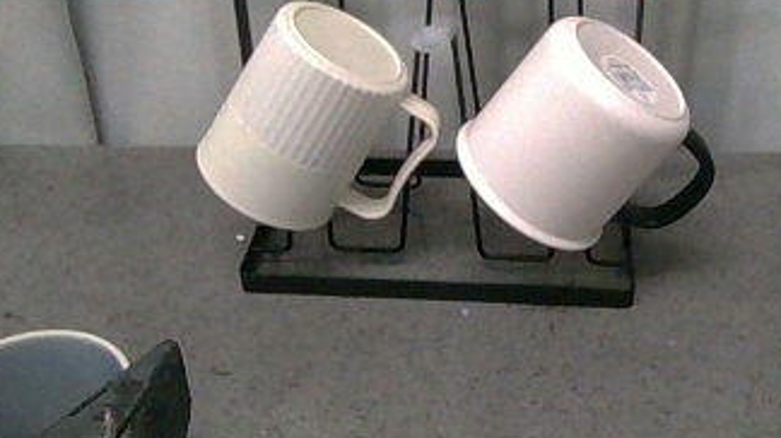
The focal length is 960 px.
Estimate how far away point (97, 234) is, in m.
0.601
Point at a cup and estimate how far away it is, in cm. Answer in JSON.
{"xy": [321, 85], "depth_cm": 46.0}
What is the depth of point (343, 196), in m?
0.519
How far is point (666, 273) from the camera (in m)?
0.575
